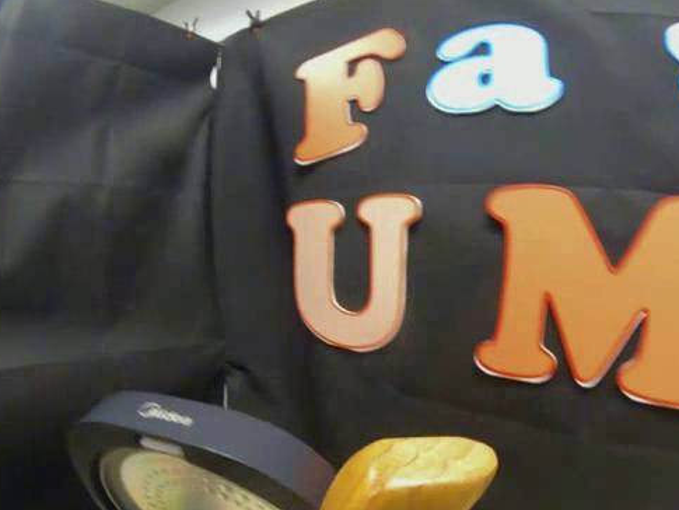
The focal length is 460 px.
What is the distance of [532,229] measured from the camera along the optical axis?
0.608m

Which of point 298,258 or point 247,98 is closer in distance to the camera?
point 298,258

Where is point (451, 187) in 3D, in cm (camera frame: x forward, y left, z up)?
(70.8, -17.7, 12.9)

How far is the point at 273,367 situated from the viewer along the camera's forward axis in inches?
38.62

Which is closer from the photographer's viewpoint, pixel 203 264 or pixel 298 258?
pixel 298 258

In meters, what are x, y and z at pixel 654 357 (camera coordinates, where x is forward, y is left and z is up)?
(0.475, -0.416, -0.127)

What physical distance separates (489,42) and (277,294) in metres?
0.737

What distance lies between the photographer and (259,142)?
1095 mm

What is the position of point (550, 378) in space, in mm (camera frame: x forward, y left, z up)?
(560, -298, -183)

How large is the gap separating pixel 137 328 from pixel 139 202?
323mm

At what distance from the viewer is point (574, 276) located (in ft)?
1.845

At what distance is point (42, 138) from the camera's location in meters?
0.747

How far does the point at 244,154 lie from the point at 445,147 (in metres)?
0.562

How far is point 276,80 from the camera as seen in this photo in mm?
1050

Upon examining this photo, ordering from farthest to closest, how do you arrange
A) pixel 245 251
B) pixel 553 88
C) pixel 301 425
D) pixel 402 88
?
pixel 245 251 > pixel 301 425 > pixel 402 88 > pixel 553 88

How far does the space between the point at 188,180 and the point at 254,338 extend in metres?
0.486

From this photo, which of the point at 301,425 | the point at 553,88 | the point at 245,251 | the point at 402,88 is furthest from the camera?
the point at 245,251

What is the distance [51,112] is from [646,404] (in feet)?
3.923

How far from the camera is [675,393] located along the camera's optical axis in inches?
17.56

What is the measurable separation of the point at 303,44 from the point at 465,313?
82.1cm

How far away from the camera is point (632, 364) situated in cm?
49.1

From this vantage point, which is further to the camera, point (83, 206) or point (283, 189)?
point (283, 189)

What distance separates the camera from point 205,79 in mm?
1216
